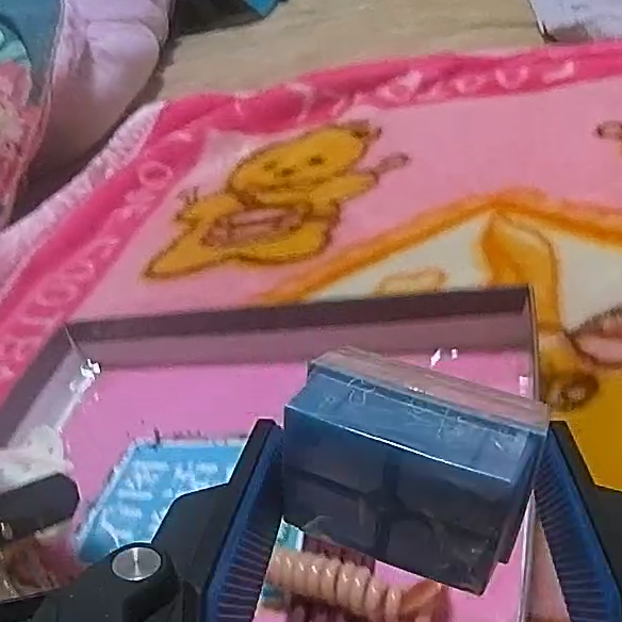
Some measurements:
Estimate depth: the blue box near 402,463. 3.9in
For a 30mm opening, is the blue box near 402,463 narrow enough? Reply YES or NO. NO
